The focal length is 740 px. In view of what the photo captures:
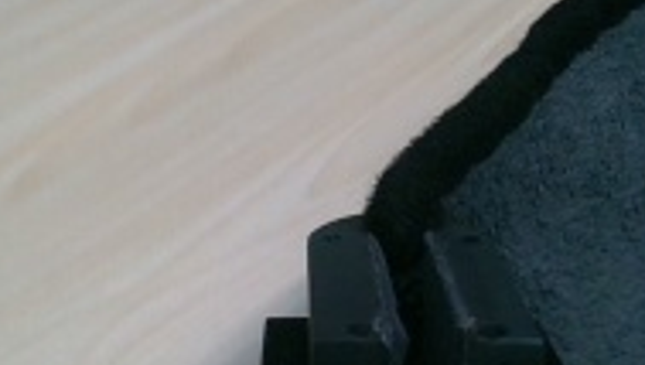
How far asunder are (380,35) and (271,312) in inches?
5.48

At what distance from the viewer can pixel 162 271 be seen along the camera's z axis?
226 mm

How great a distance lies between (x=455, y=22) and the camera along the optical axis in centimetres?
31.5

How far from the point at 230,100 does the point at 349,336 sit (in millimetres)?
211

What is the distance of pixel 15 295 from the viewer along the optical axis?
0.22 m

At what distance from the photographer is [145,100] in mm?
277

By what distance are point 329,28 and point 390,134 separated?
0.215 ft

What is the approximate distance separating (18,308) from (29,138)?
72 mm

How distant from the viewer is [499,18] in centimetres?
31.9

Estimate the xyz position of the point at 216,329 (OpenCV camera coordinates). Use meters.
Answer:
(-0.031, 0.043, 0.213)

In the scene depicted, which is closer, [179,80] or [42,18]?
[179,80]

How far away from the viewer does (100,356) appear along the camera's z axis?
0.21 metres

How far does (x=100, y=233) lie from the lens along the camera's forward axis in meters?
0.23

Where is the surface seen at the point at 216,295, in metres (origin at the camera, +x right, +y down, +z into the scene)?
(-0.032, 0.034, 0.221)

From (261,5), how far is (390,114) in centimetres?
8.3

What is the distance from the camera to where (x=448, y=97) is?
0.28m

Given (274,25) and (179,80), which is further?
(274,25)

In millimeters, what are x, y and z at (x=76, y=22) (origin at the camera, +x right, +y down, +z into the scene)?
(-101, -65, 309)

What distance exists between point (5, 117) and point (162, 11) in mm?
81

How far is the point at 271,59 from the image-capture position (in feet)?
0.97
